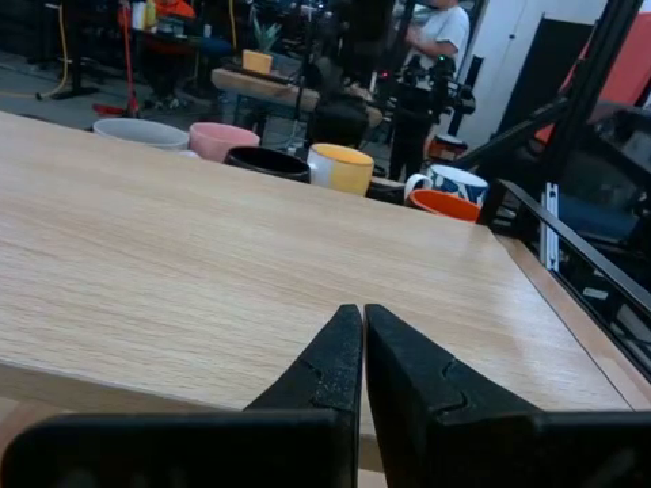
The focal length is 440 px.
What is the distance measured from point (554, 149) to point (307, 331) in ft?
2.34

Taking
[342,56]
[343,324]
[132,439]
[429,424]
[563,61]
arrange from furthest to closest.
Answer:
[563,61] → [342,56] → [343,324] → [429,424] → [132,439]

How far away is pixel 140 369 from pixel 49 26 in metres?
5.67

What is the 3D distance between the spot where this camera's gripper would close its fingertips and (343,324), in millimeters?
19

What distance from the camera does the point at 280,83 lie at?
2.10 m

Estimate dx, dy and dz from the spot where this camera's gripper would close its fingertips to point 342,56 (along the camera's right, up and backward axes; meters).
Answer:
(0.017, 0.308, -0.564)

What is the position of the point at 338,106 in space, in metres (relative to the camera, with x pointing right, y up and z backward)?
(0.022, 0.232, -0.741)

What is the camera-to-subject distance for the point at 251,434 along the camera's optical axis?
3.5cm

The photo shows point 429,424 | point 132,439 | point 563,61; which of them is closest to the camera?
point 132,439

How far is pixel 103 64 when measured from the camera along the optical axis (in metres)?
4.41

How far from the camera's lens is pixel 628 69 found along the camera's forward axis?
10.617 ft

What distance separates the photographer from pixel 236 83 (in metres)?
2.02

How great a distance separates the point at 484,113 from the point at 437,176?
497.4cm

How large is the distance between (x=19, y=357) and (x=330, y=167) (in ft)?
1.54

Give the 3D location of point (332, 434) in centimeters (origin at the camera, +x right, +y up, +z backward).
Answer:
(0.1, -1.5, -3.5)

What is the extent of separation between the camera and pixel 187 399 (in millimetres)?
136

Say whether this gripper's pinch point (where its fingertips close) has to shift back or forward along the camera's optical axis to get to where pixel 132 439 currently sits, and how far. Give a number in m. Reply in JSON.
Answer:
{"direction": "back", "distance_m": 0.075}

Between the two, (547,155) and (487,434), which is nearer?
(487,434)

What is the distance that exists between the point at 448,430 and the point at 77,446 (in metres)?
0.04

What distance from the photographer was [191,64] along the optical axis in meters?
4.51

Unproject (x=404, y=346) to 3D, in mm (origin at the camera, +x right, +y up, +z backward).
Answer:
(14, -19, -80)

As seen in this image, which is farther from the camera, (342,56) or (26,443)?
(342,56)

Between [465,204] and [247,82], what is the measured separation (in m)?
1.74

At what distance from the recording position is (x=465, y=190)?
1.905 ft

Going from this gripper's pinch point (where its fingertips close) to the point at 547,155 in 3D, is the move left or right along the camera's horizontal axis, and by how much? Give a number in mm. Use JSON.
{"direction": "right", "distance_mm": 372}

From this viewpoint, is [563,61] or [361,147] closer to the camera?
[361,147]

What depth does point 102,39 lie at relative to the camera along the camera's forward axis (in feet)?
14.16
